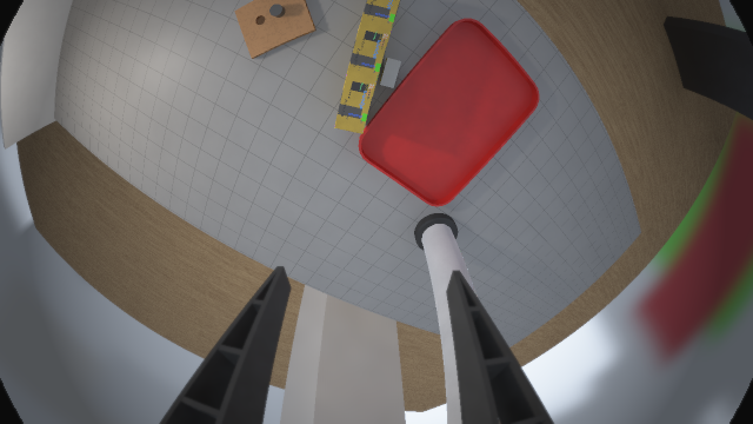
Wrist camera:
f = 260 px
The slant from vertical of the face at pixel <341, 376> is 0 degrees.
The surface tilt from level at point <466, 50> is 0 degrees.
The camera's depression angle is 57 degrees.
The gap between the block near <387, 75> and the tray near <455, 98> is 0.7 cm.
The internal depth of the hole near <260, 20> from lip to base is 0.9 cm.
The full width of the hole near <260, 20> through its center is 1.6 cm.
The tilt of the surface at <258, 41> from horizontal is 0 degrees.
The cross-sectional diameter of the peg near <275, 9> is 2.0 cm.
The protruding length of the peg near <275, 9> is 1.7 cm.
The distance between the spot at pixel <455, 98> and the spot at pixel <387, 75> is 12.2 cm.
